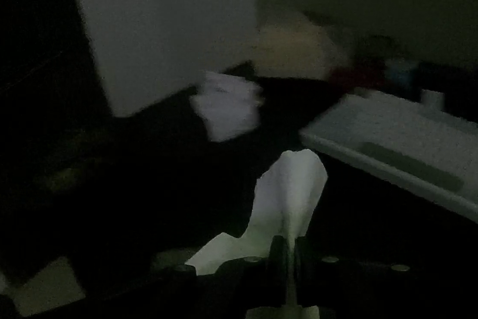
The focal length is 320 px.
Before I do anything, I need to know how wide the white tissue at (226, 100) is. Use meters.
Maybe 0.091 meters.

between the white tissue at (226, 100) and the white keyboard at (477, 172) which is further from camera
Probably the white tissue.

